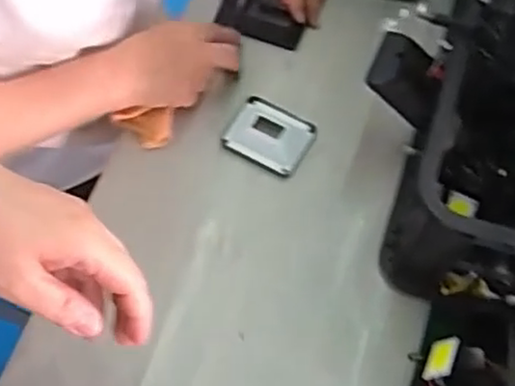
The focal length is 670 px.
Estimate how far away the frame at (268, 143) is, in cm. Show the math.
Edges: (233, 116), (307, 154)
True size ≈ 8.2 cm
Size in the image = √((307 - 233)² + (154 - 116)²) = 83 px
Distance from the camera = focal length · true size / size in the image = 670 · 8.2 / 83 = 66.2 cm
